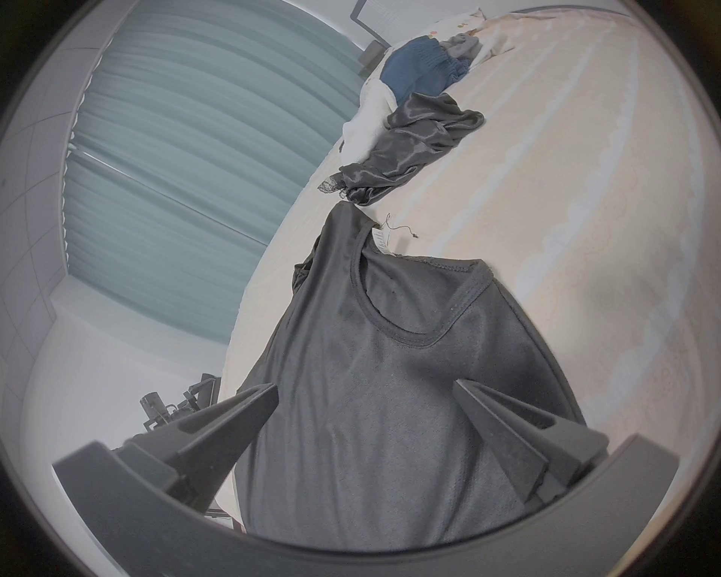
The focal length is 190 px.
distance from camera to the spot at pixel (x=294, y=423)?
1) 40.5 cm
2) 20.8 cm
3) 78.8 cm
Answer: 2
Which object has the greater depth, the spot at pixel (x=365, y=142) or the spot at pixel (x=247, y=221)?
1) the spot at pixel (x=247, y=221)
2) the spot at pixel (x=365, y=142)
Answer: 1
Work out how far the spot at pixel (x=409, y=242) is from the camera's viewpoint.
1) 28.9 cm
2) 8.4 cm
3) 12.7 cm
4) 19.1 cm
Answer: 4
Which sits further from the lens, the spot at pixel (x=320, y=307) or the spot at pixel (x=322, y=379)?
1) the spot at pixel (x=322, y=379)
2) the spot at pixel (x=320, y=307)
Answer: 2
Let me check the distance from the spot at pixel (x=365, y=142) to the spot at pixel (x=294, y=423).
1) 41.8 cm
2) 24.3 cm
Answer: 1
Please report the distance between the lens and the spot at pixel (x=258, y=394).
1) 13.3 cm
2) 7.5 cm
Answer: 2
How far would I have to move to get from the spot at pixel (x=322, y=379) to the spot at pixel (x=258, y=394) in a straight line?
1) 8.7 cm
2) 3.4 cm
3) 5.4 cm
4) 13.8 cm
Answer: 4
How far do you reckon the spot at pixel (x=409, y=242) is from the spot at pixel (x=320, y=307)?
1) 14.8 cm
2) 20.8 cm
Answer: 1
